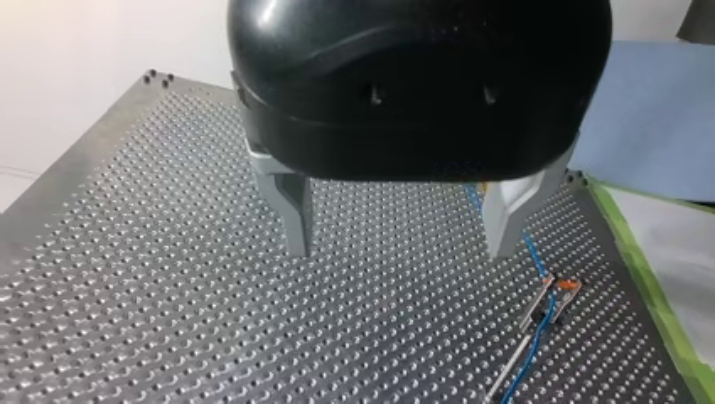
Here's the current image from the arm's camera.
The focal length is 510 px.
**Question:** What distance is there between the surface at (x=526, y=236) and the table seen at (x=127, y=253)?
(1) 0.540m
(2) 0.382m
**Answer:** 1

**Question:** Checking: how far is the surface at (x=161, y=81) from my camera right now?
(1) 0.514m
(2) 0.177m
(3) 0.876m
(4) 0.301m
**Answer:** 3

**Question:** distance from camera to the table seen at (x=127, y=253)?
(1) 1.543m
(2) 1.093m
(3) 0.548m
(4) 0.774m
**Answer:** 3

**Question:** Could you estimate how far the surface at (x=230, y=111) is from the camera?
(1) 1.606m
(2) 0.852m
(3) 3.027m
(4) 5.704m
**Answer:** 2

